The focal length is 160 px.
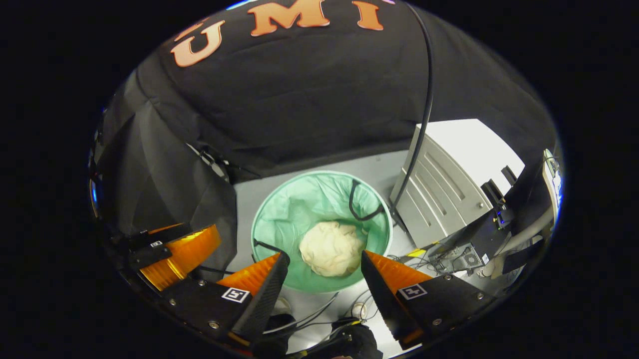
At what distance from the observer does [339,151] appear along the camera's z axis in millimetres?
1040

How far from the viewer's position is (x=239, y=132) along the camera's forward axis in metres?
0.814

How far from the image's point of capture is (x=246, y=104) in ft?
2.230

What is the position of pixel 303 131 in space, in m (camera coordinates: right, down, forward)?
(-0.099, -0.342, 0.882)

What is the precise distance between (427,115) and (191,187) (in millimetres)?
1172

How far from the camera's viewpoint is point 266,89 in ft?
2.095

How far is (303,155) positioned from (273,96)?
479 mm

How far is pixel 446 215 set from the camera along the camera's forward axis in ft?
1.558

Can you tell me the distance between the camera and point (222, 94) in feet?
1.950

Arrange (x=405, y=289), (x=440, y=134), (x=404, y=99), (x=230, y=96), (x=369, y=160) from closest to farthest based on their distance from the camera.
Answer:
1. (x=405, y=289)
2. (x=440, y=134)
3. (x=230, y=96)
4. (x=404, y=99)
5. (x=369, y=160)

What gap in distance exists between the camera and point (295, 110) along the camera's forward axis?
0.772m

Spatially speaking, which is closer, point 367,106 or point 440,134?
point 440,134

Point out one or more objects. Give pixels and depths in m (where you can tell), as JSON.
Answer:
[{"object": "round mint-green laundry hamper", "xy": [284, 209]}, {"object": "crumpled cream garment", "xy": [332, 248]}, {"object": "grey ribbed case", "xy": [450, 184], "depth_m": 0.423}, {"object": "black cable", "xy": [429, 99]}]

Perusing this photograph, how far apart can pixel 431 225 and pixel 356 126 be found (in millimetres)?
747

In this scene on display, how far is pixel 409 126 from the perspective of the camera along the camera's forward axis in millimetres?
942

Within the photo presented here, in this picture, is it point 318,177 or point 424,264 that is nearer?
point 318,177

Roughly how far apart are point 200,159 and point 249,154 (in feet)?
1.140

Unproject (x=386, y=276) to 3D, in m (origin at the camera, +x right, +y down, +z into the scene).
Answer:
(0.049, 0.079, 0.092)
